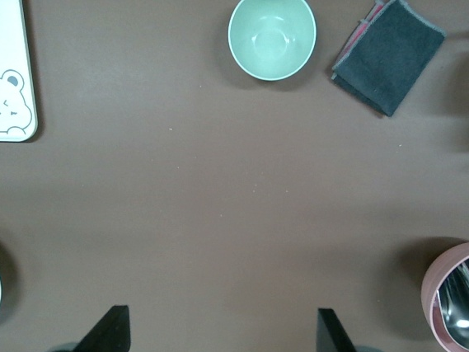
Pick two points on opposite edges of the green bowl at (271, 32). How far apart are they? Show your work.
Physical size ≈ 12.3 cm
Opposite edges: (228, 40), (315, 40)
Apparent size = 315 - 228 = 87 px
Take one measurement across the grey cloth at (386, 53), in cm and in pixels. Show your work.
Physical size ≈ 10.9 cm
Opposite edges: (360, 35), (418, 76)
Apparent size = sqrt((418 - 360)^2 + (76 - 35)^2) = 71 px
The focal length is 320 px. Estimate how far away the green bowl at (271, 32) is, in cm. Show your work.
Depth = focal length * physical size / apparent size = 320 * 12.3 / 87 = 45.2 cm
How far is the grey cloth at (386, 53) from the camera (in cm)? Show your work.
Depth = focal length * physical size / apparent size = 320 * 10.9 / 71 = 49.1 cm
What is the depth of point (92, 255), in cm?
57.0
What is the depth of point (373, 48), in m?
0.470
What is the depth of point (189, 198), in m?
0.542
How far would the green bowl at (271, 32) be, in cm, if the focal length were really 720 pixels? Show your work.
Depth = focal length * physical size / apparent size = 720 * 12.3 / 87 = 101.8 cm
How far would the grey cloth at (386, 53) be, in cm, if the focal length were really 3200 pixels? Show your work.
Depth = focal length * physical size / apparent size = 3200 * 10.9 / 71 = 491.3 cm
